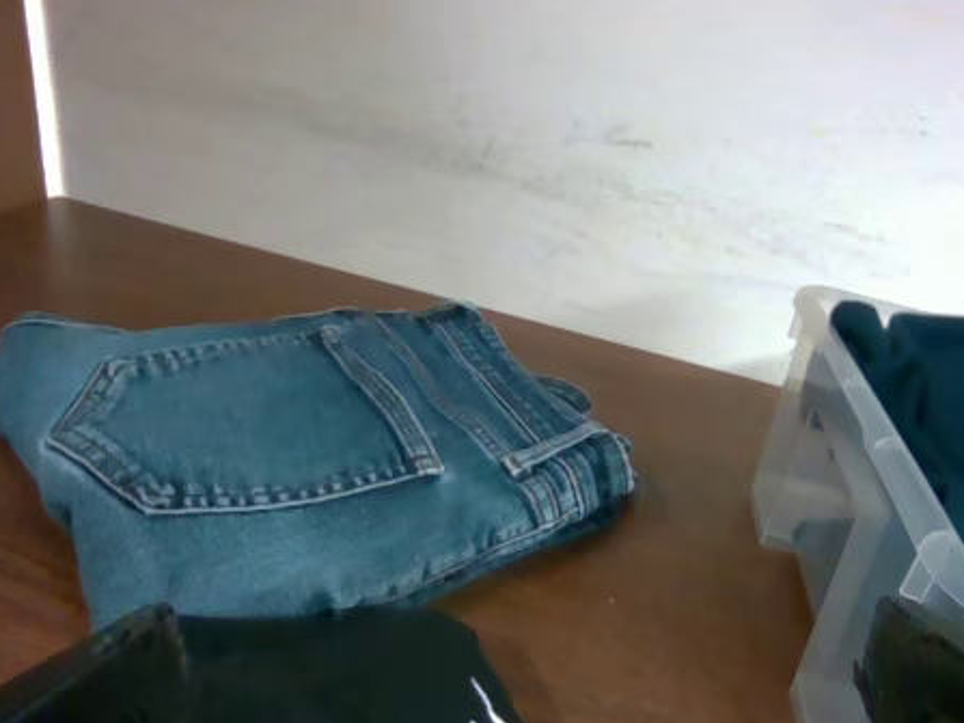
Q: Moving the jeans @ (298, 465) the greatest distance sideways to touch a side border, which border, left or right, would it touch?
A: right
Q: Which half of the picture would contain the part of the jeans @ (298, 465), right or left, after a flip that keeps the top and bottom edges where they are?
A: right
